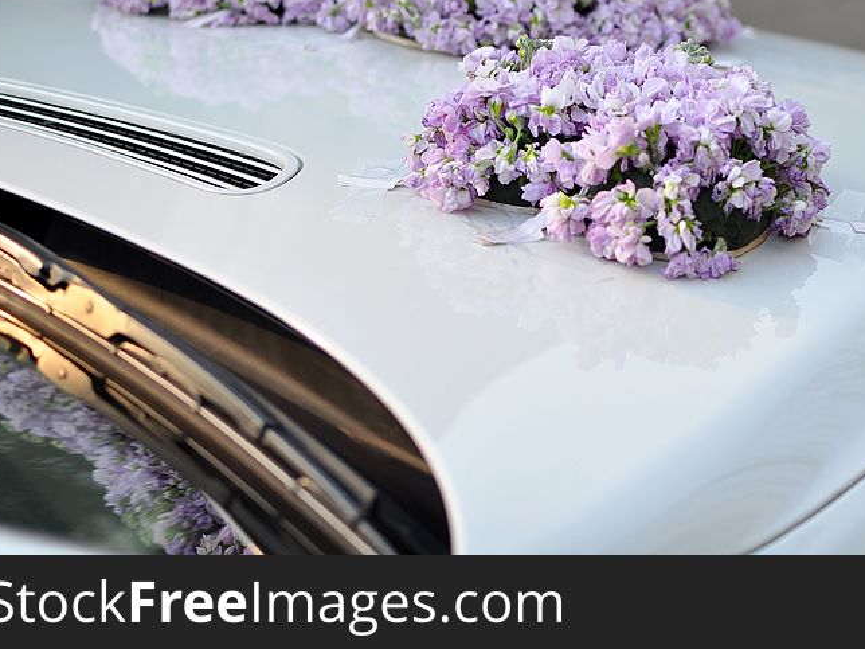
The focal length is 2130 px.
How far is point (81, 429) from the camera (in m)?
1.458
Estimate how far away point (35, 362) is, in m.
1.501
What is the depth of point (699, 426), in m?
1.331
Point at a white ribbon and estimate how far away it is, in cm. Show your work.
Location: (517, 233)
Endpoints: (481, 242), (548, 219)
Size in pixels = sqrt((548 - 481)^2 + (242 - 219)^2) = 71 px
True size ≈ 5.2 cm
Distance from the camera = focal length * true size / size in pixels = 2130 * 5.2 / 71 = 156.0 cm
